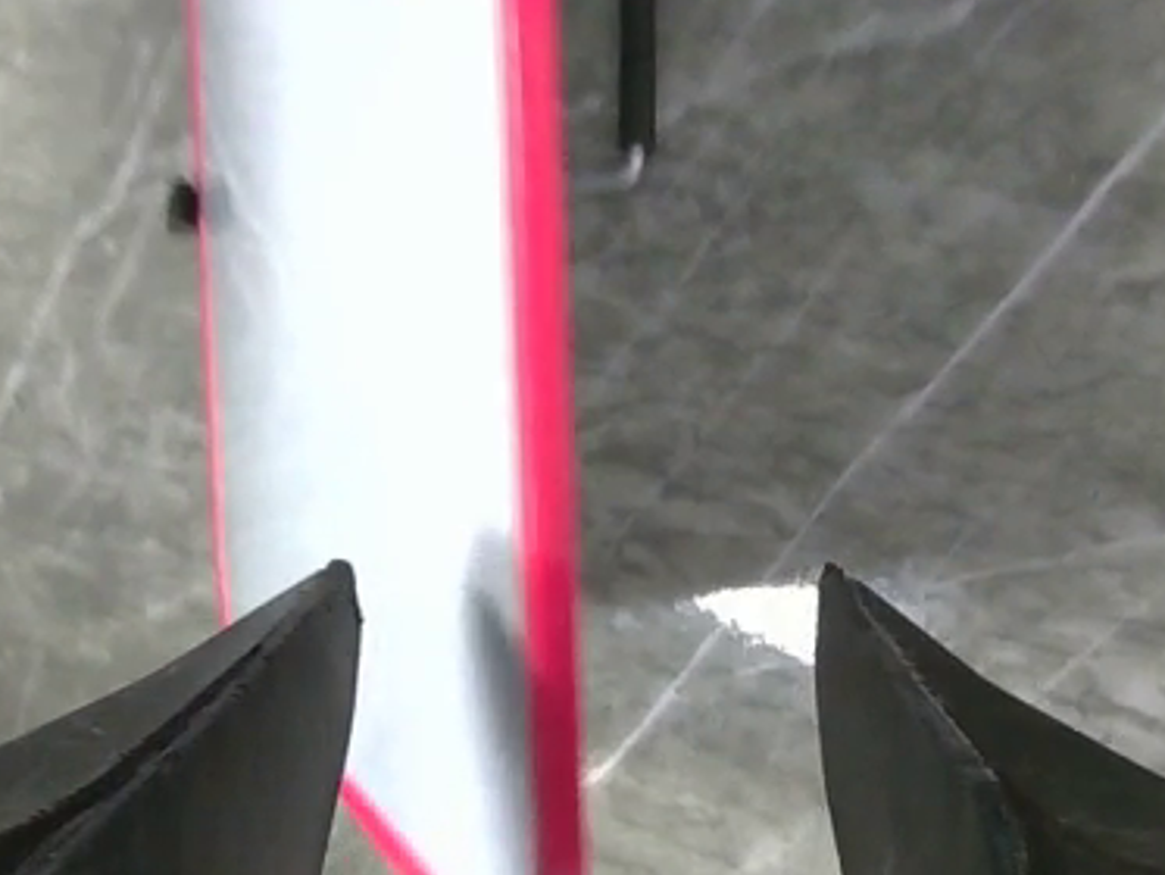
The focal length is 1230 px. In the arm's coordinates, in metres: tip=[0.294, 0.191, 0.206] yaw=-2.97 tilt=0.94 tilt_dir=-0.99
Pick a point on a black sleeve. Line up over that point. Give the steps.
Black sleeve: pixel (632, 35)
Going straight down, the gripper lands at: (581, 602)
Error right in the image: about -0.094 m (measured parallel to the ground, though from here the point appears right of the landing spot)
Error up in the image: about 0.129 m
Image right, in the arm's axes = (cos(yaw), sin(yaw)) = (cos(-2.97), sin(-2.97)) = (-0.985, -0.171)
Image up, in the arm's axes = (-sin(yaw), cos(yaw)) = (0.171, -0.985)
Move = error right * image right + error up * image up = -0.094 * (-0.985, -0.171) + 0.129 * (0.171, -0.985) = (0.115, -0.111) m
Target = tip + move = (0.294, 0.191) + (0.115, -0.111) = (0.409, 0.080) m
Distance to move = sqrt(0.115^2 + (-0.111)^2) = 0.160 m
Lined up already (within 0.02 m)? 0.160 >= 0.02, so no
